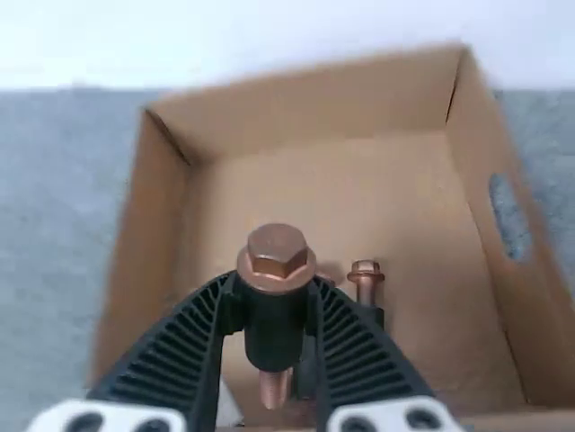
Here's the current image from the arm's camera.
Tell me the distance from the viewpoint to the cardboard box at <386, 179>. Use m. approximately 0.274 meters
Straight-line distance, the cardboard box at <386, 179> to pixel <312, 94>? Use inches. approximately 3.0 inches
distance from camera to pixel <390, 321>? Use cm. approximately 22.8 centimeters
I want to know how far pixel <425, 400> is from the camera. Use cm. approximately 7.8 centimeters
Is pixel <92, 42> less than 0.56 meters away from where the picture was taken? yes
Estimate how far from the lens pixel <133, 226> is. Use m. approximately 0.216 meters
